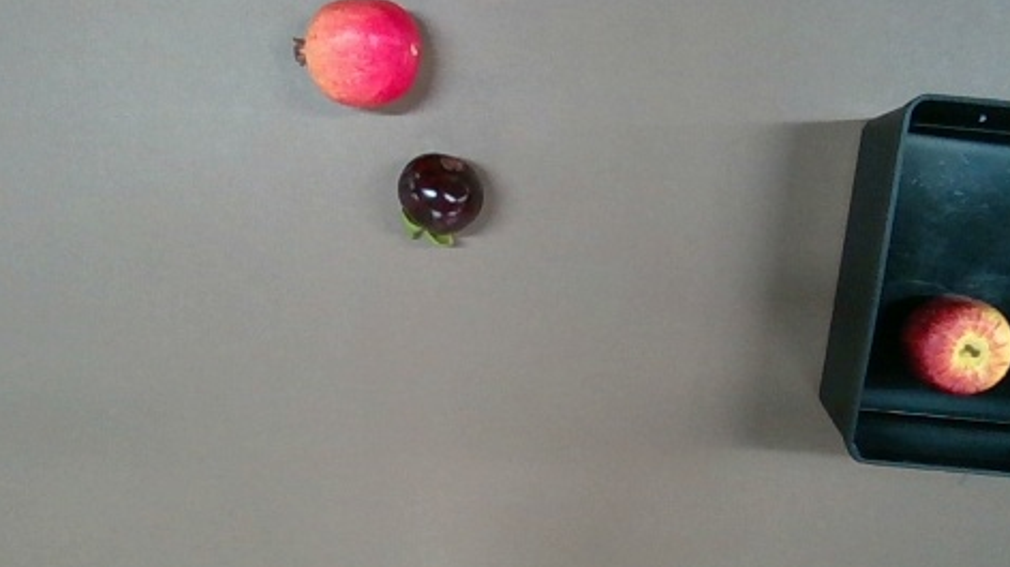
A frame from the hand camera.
Moving the small dark round fruit at (437, 185) over to the red apple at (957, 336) requires a horizontal shift in the frame to the right.
Since the small dark round fruit at (437, 185) won't move, the box at (970, 202) must go to the left in the image to meet it.
